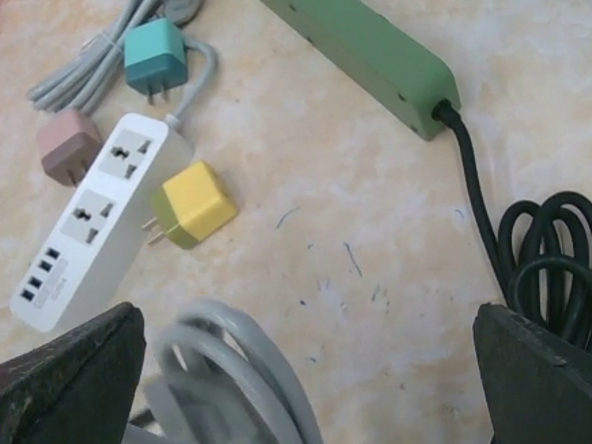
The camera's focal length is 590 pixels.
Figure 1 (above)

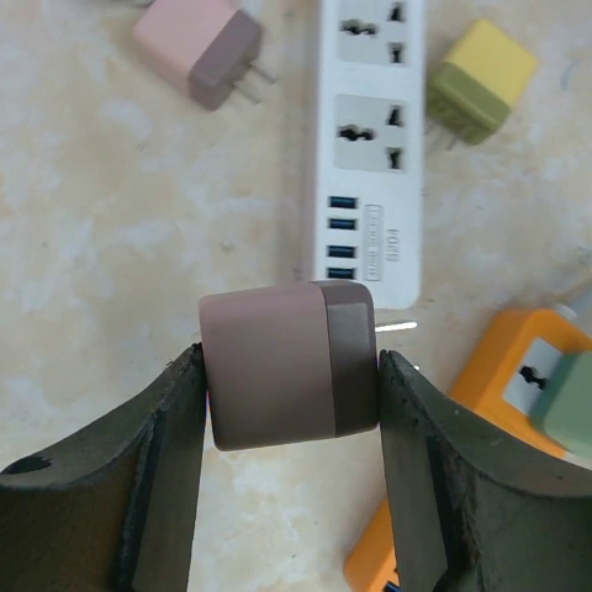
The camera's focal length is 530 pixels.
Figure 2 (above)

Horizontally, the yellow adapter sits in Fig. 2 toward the right.
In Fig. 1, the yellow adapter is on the left.
